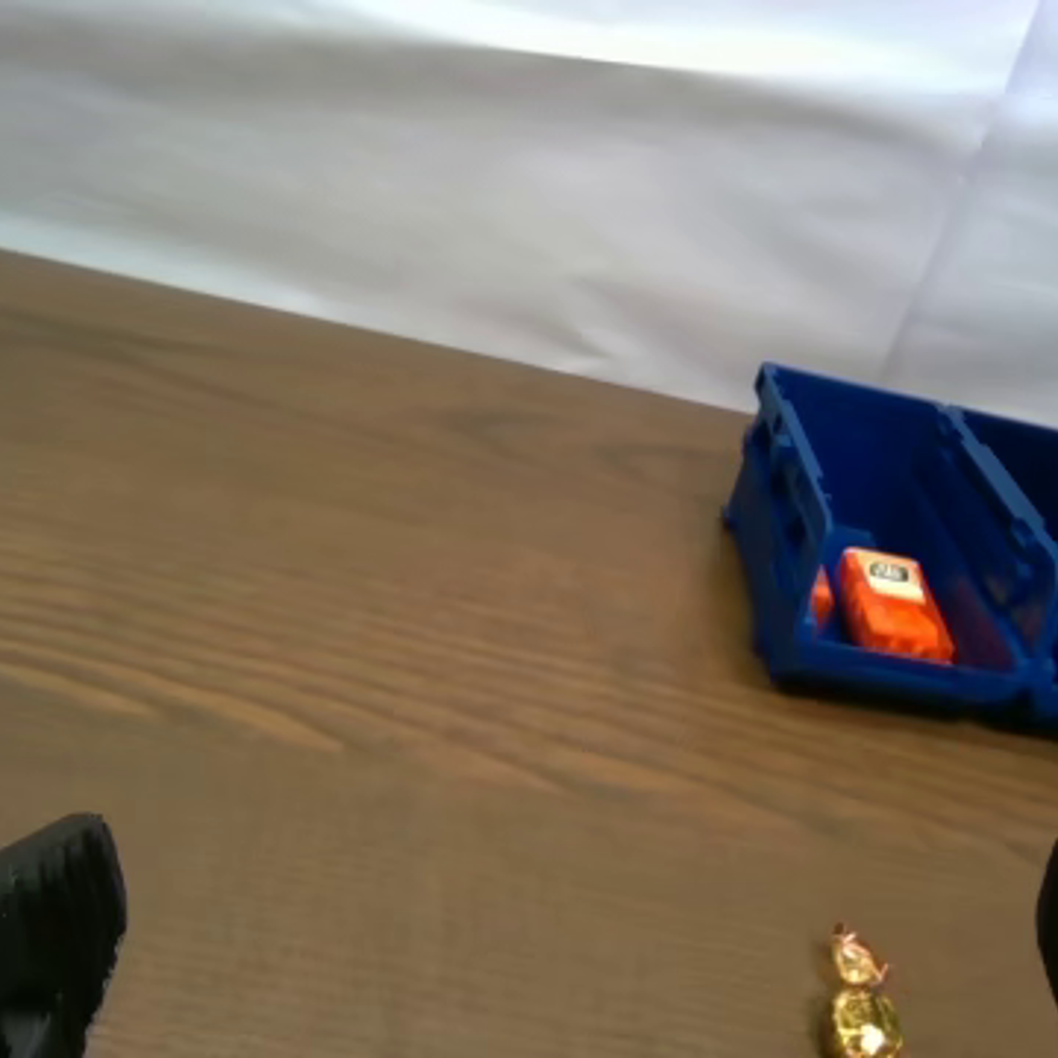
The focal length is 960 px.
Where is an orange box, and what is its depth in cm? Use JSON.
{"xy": [891, 615], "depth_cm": 39.8}
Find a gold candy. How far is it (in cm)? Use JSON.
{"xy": [859, 1015], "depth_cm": 26.6}
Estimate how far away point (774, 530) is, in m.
0.415
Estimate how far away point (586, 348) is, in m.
0.602
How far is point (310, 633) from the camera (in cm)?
36.3
